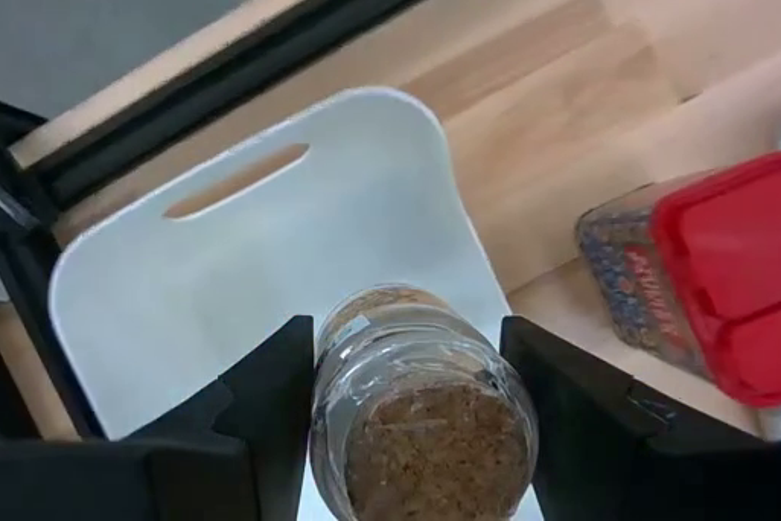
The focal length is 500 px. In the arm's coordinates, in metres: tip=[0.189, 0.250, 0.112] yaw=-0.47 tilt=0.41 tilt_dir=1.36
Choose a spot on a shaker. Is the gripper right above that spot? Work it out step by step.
Shaker: at (419, 415)
Going straight down, the gripper lands at: (412, 337)
Error right in the image ~ 0.002 m
Error up in the image ~ -0.007 m
Image right, in the arm's axes = (cos(yaw), sin(yaw)) = (cos(-0.47), sin(-0.47)) = (0.892, -0.453)
Image up, in the arm's axes = (-sin(yaw), cos(yaw)) = (0.453, 0.892)
Move = error right * image right + error up * image up = 0.002 * (0.892, -0.453) + (-0.007) * (0.453, 0.892) = (-0.001, -0.007) m
Goal = tip + move = (0.189, 0.250) + (-0.001, -0.007) = (0.188, 0.243) m
Distance to move = sqrt((-0.001)**2 + (-0.007)**2) = 0.007 m
Lined up (within 0.02 m)? 0.007 < 0.02, so yes
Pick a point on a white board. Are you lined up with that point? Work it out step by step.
White board: at (241, 247)
Going straight down, the gripper lands at: (412, 337)
Error right in the image ~ -0.083 m
Error up in the image ~ 0.027 m
Image right, in the arm's axes = (cos(yaw), sin(yaw)) = (cos(-0.47), sin(-0.47)) = (0.892, -0.453)
Image up, in the arm's axes = (-sin(yaw), cos(yaw)) = (0.453, 0.892)
Move = error right * image right + error up * image up = -0.083 * (0.892, -0.453) + 0.027 * (0.453, 0.892) = (-0.062, 0.062) m
Goal = tip + move = (0.189, 0.250) + (-0.062, 0.062) = (0.127, 0.312) m
Distance to move = sqrt((-0.062)**2 + 0.062**2) = 0.088 m
Lined up (within 0.02 m)? 0.088 >= 0.02, so no
